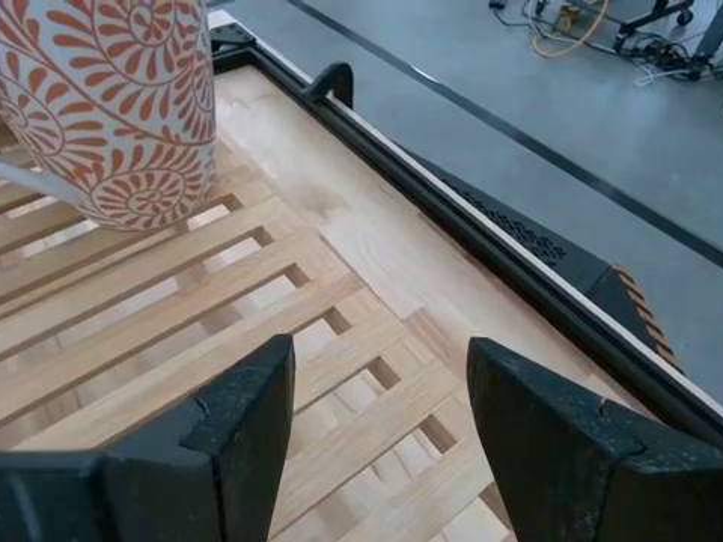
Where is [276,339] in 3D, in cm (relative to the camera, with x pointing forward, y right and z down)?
(10.2, -1.8, 1.4)

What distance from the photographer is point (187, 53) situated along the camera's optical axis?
163 millimetres

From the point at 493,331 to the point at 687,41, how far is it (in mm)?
3004

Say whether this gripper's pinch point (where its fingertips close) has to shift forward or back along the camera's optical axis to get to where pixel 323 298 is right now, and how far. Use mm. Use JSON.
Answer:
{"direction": "forward", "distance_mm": 80}

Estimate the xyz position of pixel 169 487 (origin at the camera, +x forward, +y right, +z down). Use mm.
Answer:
(45, -18, 21)

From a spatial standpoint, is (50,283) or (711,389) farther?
(711,389)

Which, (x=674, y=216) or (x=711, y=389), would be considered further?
(x=674, y=216)

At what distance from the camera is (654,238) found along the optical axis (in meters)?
1.701

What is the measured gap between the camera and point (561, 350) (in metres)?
0.379

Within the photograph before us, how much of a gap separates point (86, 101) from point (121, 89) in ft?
0.037

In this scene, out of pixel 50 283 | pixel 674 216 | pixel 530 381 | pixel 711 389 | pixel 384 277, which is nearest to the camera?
pixel 530 381

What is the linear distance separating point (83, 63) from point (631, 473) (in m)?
0.166

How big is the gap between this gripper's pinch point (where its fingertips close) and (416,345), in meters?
0.070

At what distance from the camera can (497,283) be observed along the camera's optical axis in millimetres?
418

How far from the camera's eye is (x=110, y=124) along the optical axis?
0.159 metres

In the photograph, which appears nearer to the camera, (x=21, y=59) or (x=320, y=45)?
(x=21, y=59)

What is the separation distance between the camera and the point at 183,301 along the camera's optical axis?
185 mm

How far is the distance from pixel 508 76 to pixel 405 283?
2313 millimetres

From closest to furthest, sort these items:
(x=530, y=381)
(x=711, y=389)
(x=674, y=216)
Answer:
(x=530, y=381)
(x=711, y=389)
(x=674, y=216)

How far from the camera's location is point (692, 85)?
2398 mm

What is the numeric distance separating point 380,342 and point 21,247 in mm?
161

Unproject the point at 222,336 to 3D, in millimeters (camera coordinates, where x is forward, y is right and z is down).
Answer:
(176, -51, 24)

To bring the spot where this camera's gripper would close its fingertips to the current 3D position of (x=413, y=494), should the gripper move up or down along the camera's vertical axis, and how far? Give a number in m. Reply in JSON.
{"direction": "down", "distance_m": 0.047}

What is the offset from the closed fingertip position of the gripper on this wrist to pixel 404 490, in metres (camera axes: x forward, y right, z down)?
(0.036, 0.008, 0.046)

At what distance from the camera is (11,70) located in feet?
0.457

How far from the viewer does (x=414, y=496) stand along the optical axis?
145 millimetres
